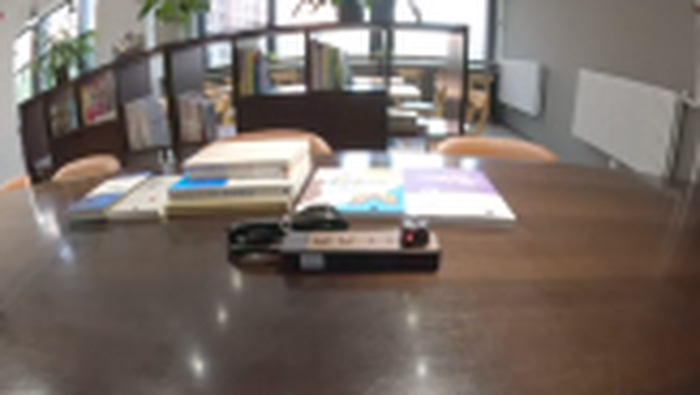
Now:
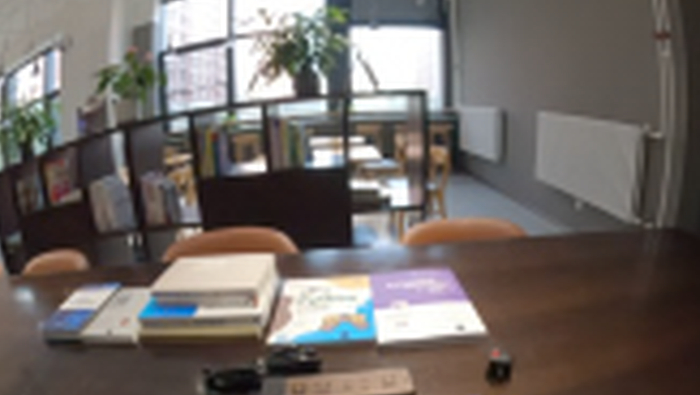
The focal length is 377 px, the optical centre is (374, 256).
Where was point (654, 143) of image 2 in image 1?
[690, 111]
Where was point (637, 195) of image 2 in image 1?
[671, 157]
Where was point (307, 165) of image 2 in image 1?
[346, 88]
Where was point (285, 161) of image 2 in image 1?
[325, 82]
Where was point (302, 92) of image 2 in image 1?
[345, 18]
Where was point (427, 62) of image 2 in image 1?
[471, 14]
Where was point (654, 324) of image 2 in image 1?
[681, 246]
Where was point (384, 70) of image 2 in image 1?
[427, 18]
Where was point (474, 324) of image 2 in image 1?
[503, 212]
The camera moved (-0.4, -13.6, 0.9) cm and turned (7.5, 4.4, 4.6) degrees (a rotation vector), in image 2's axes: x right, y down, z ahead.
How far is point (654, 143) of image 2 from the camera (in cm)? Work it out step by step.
Match in image 1: (690, 111)
Lens distortion: too large to triangulate
Depth by eye ≈ 200.4 cm
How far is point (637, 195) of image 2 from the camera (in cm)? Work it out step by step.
Match in image 1: (671, 157)
Lens distortion: too large to triangulate
Depth by eye ≈ 225.0 cm
